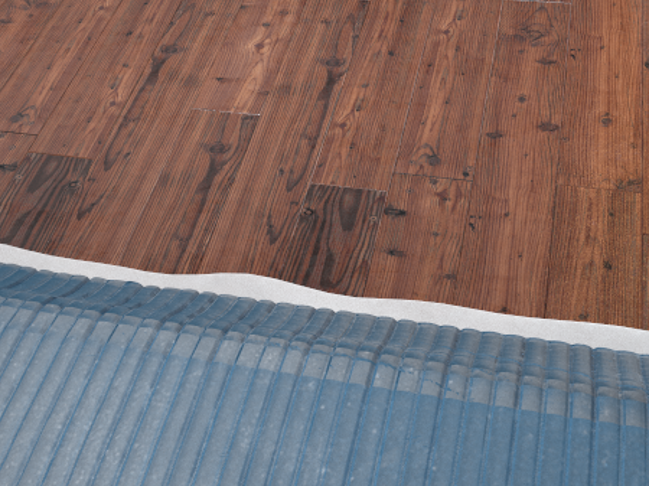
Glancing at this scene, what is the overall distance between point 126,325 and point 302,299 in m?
0.45

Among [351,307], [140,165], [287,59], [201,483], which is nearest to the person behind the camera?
[201,483]

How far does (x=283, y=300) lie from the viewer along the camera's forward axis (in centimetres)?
198

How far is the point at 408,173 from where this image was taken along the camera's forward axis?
2.22 meters

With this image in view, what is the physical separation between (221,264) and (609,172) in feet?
2.18

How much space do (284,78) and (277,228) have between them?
1.36ft

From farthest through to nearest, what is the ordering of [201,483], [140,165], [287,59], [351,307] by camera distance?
[287,59], [140,165], [351,307], [201,483]

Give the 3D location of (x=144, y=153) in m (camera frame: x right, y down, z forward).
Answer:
(-0.32, -0.16, 2.29)

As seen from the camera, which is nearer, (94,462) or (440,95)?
(94,462)

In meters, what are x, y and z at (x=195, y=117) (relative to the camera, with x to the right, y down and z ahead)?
(-0.24, -0.23, 2.36)

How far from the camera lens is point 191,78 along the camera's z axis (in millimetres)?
2451

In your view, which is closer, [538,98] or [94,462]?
[94,462]

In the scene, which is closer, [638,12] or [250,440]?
[250,440]

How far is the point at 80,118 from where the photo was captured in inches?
93.7

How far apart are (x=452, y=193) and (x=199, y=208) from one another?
0.42 m

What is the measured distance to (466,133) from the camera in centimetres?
229

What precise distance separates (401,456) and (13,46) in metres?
1.48

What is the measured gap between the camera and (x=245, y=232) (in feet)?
6.99

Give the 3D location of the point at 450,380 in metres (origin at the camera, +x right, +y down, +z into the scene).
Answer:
(0.14, 0.15, 1.51)

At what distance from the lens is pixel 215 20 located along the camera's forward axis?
2.59 metres

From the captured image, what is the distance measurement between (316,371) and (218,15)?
1265mm

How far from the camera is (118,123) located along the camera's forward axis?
7.75 ft

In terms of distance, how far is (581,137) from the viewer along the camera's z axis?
2.26 m
